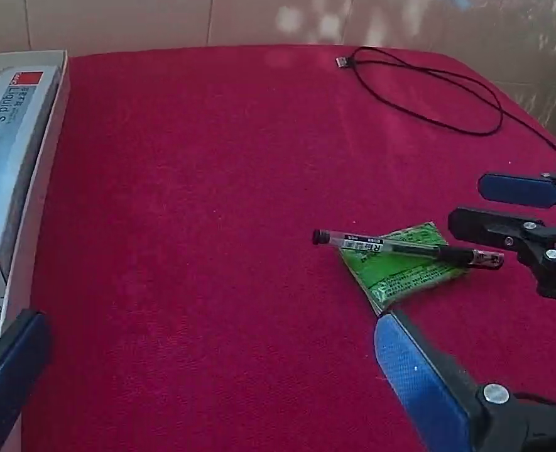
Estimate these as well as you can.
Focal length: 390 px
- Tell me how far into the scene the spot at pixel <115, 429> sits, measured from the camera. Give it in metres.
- 0.139 metres
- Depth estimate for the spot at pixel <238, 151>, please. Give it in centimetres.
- 28.2 centimetres
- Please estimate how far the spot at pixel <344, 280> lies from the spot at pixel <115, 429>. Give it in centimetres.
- 14.6 centimetres
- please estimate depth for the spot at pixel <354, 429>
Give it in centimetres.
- 16.4 centimetres
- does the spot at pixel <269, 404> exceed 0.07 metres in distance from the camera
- Yes
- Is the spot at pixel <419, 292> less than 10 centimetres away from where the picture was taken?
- No
